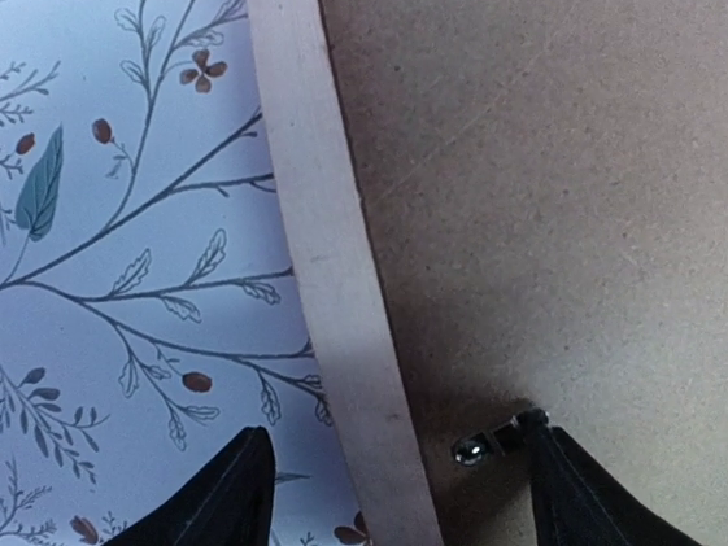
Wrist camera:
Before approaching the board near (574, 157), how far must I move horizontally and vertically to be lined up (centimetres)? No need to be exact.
4 to the right, then 6 up
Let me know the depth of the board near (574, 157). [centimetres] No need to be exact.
10
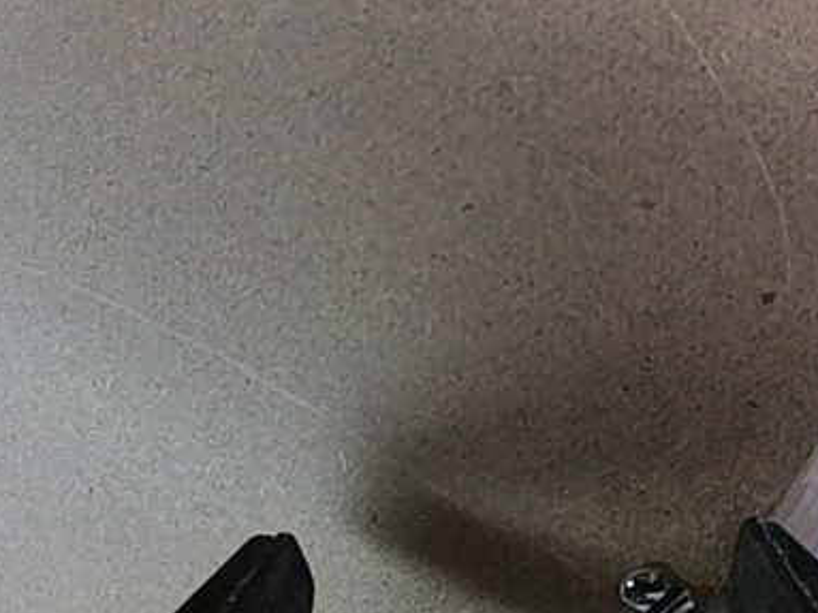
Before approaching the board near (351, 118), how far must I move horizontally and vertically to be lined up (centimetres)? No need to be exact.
2 to the left, then 5 up
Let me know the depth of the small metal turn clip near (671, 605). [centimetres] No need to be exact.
10
